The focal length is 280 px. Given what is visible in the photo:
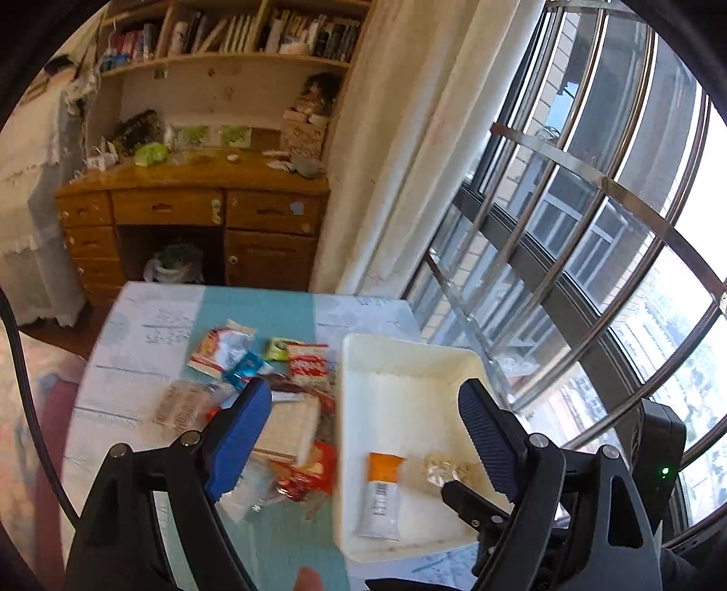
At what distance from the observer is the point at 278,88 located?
953 mm

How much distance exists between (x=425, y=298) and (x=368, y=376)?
0.428m

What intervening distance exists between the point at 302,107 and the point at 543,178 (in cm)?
107.9

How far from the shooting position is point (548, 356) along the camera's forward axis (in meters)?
0.389

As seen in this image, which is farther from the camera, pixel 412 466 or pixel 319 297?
pixel 319 297

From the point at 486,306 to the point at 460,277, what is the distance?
129 millimetres

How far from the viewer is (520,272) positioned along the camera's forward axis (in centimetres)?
45.5

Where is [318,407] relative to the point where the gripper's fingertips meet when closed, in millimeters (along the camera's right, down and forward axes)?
(-56, 94, 215)

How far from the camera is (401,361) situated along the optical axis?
47.2 centimetres

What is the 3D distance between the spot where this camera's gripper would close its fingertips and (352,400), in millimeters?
323

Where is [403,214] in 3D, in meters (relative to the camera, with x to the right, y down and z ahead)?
(0.072, -0.161, 0.457)

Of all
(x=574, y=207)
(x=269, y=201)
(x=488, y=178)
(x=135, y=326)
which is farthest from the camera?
(x=269, y=201)

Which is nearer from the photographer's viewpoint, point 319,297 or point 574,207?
point 574,207

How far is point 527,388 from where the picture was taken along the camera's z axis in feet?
1.346

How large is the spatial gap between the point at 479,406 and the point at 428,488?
1.149 feet

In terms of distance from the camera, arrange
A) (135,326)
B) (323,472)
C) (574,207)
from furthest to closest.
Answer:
(135,326), (574,207), (323,472)

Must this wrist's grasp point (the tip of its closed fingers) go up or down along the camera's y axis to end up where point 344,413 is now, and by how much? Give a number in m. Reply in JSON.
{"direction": "down", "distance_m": 0.092}

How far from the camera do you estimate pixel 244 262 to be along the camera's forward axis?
0.996m

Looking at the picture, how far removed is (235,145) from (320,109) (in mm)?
458

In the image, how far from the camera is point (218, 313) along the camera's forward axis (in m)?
0.484

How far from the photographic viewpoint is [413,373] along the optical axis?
49.4 centimetres

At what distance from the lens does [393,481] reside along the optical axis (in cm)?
33.4

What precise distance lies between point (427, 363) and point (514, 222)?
1.074ft

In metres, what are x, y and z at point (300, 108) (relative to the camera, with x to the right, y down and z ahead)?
(-0.275, -0.890, 0.996)

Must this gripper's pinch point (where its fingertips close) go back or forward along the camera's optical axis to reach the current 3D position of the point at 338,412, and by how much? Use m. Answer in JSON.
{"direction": "forward", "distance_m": 0.224}

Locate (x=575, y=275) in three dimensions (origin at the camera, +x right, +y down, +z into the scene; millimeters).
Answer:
(332, -51, 340)
